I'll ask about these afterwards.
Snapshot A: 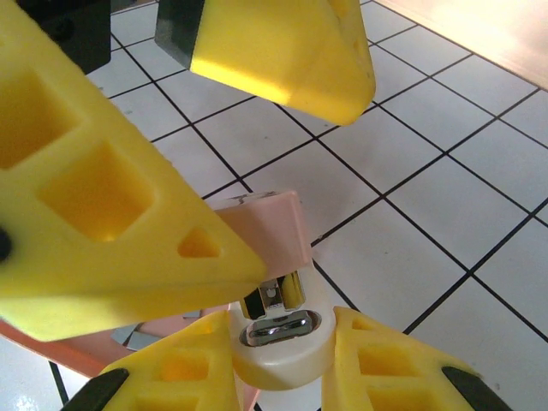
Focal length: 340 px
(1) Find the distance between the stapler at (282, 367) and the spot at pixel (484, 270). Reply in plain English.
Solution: About 284 mm.
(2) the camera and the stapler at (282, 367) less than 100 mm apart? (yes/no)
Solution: Yes
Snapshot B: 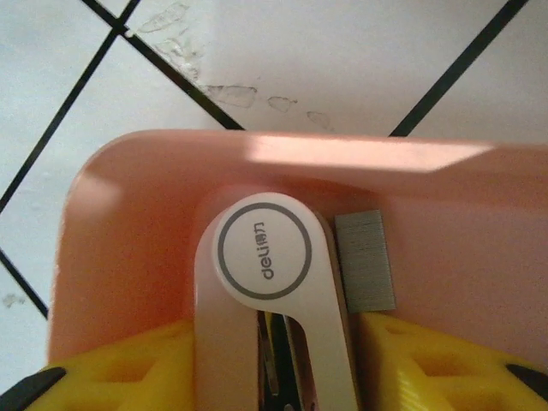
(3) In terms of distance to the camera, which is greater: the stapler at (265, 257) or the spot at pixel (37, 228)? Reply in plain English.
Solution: The spot at pixel (37, 228).
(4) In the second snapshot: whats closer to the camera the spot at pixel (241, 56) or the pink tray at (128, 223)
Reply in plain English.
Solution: The pink tray at (128, 223) is in front.
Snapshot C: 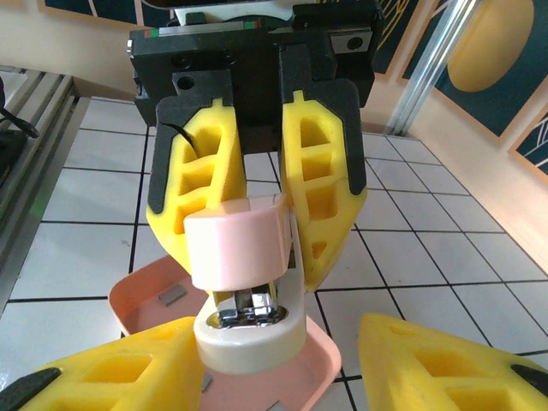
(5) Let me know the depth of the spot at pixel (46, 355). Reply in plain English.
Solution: Around 273 mm.
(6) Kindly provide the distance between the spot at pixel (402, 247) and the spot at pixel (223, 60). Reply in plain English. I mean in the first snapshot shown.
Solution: Estimated: 249 mm.
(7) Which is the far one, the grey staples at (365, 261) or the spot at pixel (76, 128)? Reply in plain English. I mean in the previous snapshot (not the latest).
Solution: The spot at pixel (76, 128) is further.
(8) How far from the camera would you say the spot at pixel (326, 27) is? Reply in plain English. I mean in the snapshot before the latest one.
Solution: Close to 99 mm.
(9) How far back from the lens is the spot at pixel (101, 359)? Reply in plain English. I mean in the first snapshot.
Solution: Close to 234 mm.
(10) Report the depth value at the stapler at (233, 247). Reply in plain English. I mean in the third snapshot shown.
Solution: 68 mm or so.
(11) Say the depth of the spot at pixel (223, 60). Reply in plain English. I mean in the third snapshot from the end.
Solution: Maybe 95 mm.
